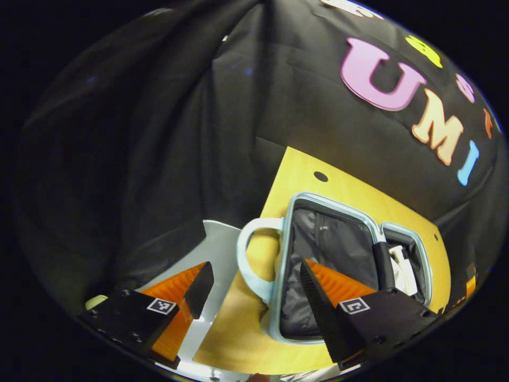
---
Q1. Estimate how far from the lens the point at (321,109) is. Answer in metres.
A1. 0.510 m

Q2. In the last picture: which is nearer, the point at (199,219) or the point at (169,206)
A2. the point at (169,206)

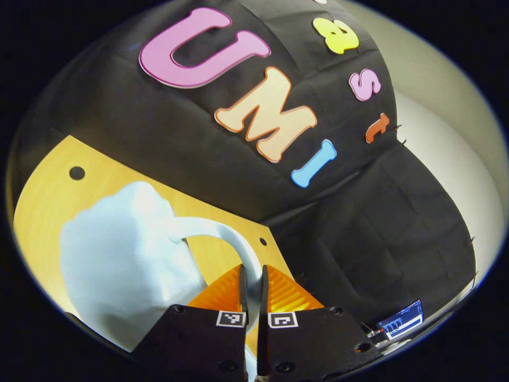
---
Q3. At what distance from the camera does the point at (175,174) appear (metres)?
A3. 0.578 m

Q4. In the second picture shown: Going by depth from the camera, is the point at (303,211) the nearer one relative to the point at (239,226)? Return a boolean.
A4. false

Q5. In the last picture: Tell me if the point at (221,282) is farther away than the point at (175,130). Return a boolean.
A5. false

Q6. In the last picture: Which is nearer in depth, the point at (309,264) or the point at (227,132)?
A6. the point at (227,132)

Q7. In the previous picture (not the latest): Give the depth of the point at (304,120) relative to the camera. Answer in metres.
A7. 0.558 m

